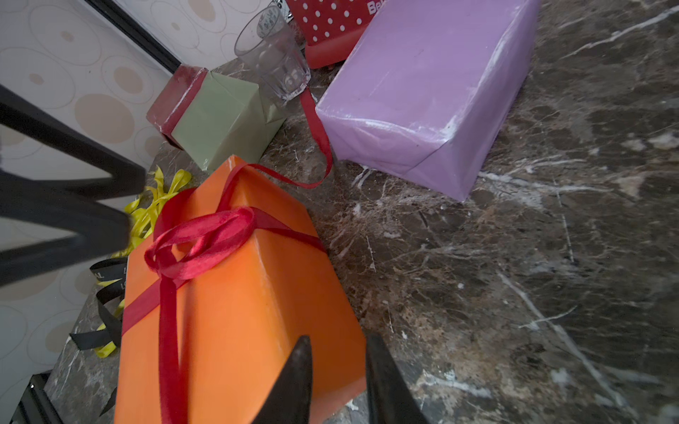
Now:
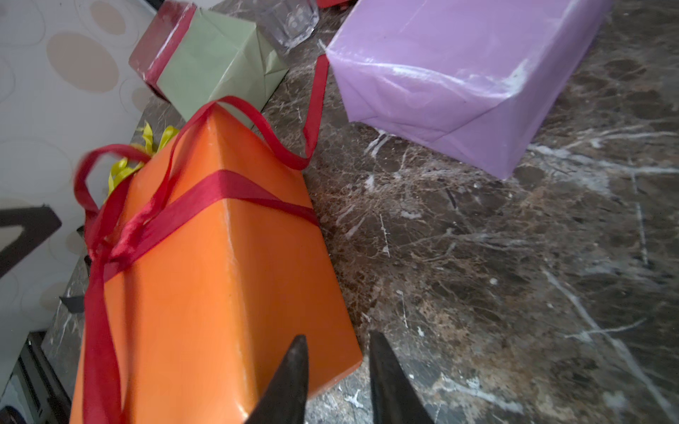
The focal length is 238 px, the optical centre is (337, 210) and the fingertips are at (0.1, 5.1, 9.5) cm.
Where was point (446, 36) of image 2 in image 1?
[402, 98]
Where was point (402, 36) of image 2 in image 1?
[371, 98]
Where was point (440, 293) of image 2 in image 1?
[419, 299]
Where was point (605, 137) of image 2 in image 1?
[535, 164]
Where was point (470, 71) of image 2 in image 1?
[419, 124]
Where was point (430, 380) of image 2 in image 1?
[414, 377]
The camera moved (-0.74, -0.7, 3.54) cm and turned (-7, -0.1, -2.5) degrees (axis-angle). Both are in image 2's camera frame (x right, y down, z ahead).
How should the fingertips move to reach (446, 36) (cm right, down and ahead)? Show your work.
In image 1: (402, 98)
Lens distortion: small
Corrected for the turn = (402, 98) rotated by (7, 0.1, 2.5) degrees = (413, 63)
Shift in x = 413 − 446 = -33 px
Pixels from centre = 413 − 337 = 76 px
Depth = (focal length × move right − pixels from centre × move ahead) / shift = (238 × (-0.74) − 76 × 3.54) / (-33) = (-176.12 − 269.04) / (-33) = -445.16 / (-33) = 13.5 cm
Right of the camera ≈ 6.2 cm
Down from the camera ≈ -9.2 cm
Offset = (right, down, depth) − fingertips = (6.2, -9.2, 13.5) − (0.1, 5.1, 9.5) = (6.1, -14.3, 4.0) cm
Between the fingers? no
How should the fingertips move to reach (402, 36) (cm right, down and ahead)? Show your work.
In image 1: (371, 98)
Lens distortion: small
Corrected for the turn = (371, 98) rotated by (7, 0.1, 2.5) degrees = (380, 62)
Shift in y = 62 − 36 = 26 px
Pixels from centre = 62 − 210 = -148 px
Depth = (focal length × move down − pixels from centre × move ahead) / shift = (238 × (-0.7) − (-148) × 3.54) / 26 = (-166.6 − (-523.92)) / 26 = 357.32 / 26 = 13.7 cm
Right of the camera ≈ 3.7 cm
Down from the camera ≈ -9.4 cm
Offset = (right, down, depth) − fingertips = (3.7, -9.4, 13.7) − (0.1, 5.1, 9.5) = (3.6, -14.5, 4.2) cm
Between the fingers? no
